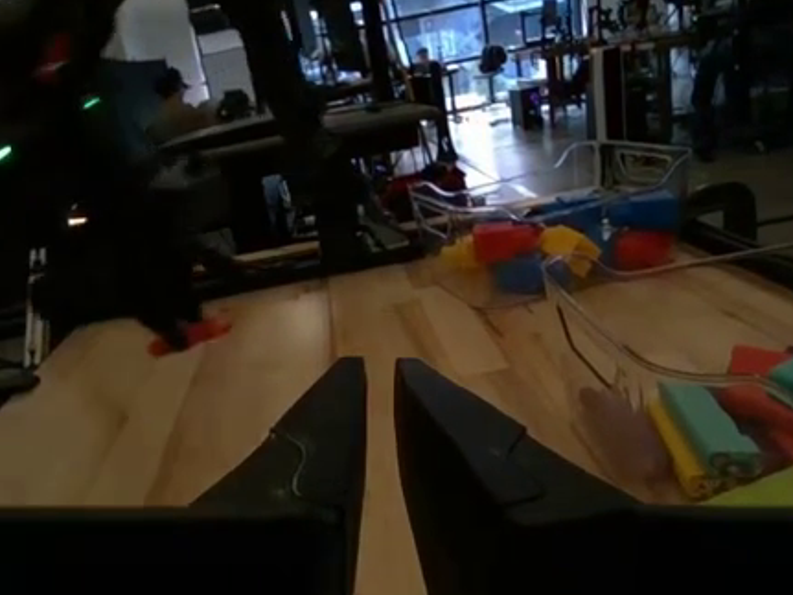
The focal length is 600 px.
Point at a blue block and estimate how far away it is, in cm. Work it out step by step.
Position in the image: (648, 210)
Endpoints: (608, 210), (679, 210)
Span in the image = 679 - 608 = 71 px
Actual span ≈ 7.1 cm
Depth = focal length × actual span / span in the image = 600 × 7.1 / 71 = 60.0 cm
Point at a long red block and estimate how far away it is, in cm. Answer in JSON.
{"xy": [744, 398], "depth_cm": 32.9}
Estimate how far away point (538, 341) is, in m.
0.499
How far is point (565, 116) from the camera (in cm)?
426.4
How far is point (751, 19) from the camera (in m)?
4.112
